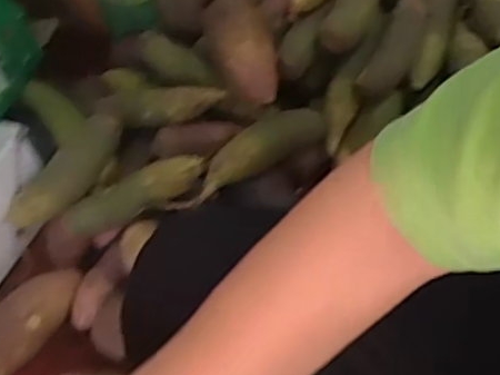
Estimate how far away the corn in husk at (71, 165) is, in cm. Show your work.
Edge pixels: (119, 121), (17, 228)
Real span ≈ 18.4 cm
Span in the image = √((119 − 17)² + (228 − 121)²) = 148 px
Focal length ≈ 640 px
Distance = focal length × real span / span in the image = 640 × 18.4 / 148 = 79.6 cm
